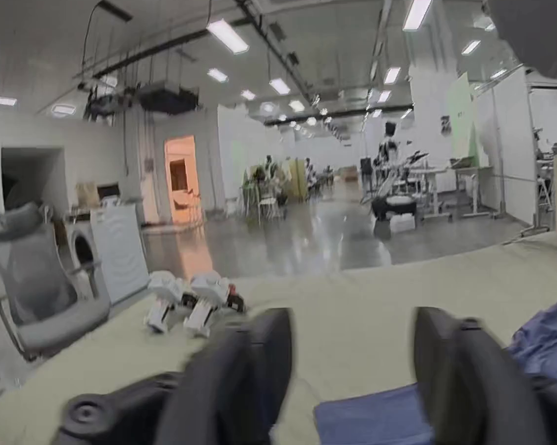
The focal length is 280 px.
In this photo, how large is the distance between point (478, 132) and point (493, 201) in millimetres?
1106

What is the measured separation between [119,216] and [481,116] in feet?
15.57

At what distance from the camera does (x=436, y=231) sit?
118.95 inches

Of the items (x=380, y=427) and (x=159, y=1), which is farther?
(x=159, y=1)

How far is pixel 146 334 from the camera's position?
2.805 feet

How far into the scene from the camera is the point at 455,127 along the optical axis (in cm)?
363.9

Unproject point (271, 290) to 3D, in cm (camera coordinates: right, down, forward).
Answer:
(-3.4, 27.0, 110.2)

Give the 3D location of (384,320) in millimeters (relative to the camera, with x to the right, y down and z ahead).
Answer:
(284, 284, 717)

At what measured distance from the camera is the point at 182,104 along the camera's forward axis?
6.77 meters

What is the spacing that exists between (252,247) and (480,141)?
3.73 m

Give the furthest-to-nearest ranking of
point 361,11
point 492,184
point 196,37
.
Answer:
point 361,11
point 196,37
point 492,184

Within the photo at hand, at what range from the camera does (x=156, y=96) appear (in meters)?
6.15

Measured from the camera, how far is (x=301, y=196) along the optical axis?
719.1 centimetres

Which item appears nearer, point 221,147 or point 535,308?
point 535,308

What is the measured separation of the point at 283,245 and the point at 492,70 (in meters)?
6.89

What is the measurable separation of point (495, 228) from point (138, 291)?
3911mm

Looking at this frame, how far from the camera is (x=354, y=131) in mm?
6967

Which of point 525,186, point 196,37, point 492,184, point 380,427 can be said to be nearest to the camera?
point 380,427

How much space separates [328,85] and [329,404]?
8256mm

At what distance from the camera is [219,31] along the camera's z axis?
3857 millimetres

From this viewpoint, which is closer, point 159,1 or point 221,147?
point 159,1

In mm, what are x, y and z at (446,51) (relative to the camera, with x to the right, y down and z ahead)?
(3593, -3879, 4617)

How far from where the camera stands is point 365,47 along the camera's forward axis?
21.657 feet
